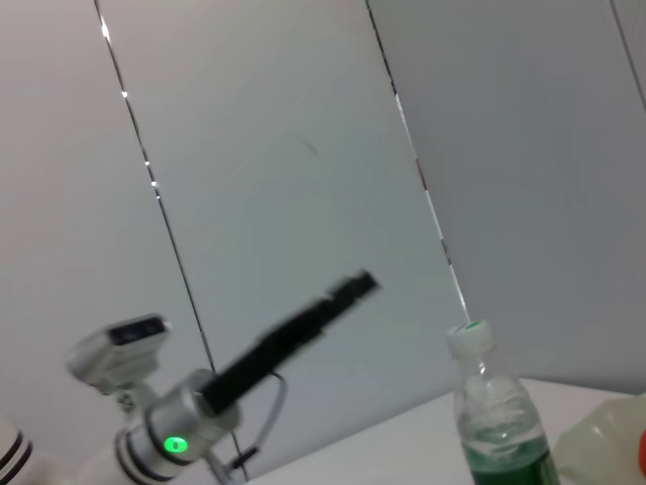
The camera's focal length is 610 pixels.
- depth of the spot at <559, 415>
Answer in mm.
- 719 millimetres
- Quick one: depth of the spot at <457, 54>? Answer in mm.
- 835 millimetres
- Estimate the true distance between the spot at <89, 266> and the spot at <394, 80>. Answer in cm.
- 53.8 centimetres
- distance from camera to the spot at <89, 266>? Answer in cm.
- 80.9 centimetres
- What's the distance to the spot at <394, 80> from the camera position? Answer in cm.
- 98.0 centimetres
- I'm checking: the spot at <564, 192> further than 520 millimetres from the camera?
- yes
